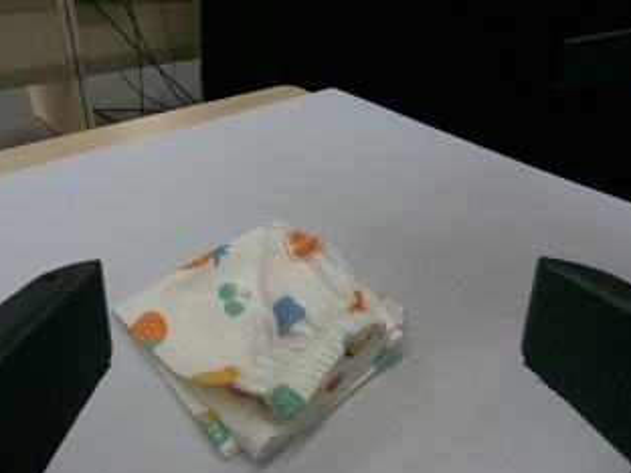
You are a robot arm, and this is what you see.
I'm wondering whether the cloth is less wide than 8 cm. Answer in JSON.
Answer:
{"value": false}
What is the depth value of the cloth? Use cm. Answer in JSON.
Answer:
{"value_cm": 27.3}
